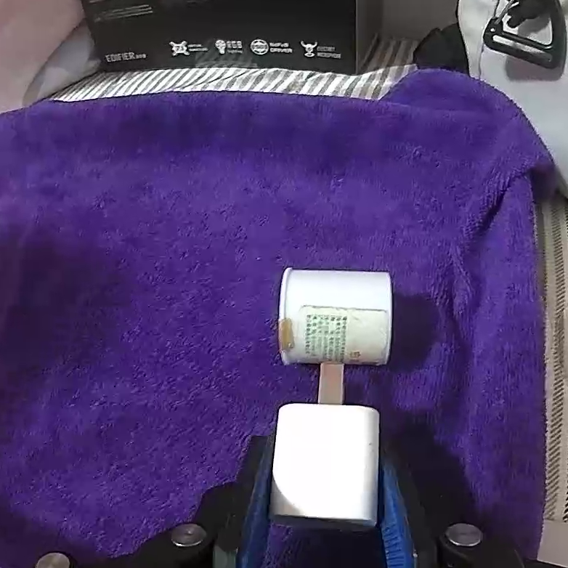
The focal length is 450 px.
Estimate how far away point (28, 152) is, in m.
0.21
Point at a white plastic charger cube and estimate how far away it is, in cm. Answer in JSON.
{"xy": [326, 447], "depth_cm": 10.5}
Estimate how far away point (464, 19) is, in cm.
16.3
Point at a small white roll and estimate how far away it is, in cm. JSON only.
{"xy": [335, 316], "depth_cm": 12.3}
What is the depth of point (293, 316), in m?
0.12
